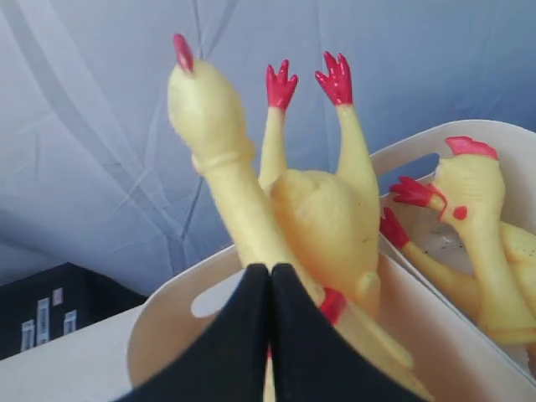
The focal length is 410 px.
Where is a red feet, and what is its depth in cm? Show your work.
Location: (336, 84)
Opposite edges: (331, 55), (335, 105)
Size in pixels = sqrt((335 - 331)**2 + (105 - 55)**2) = 50 px
Actual size ~ 4.1 cm
Distance from the camera = focal length * actual size / size in pixels = 410 * 4.1 / 50 = 33.6 cm
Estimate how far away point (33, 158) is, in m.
0.47
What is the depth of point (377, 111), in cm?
57.4
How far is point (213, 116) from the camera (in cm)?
19.7
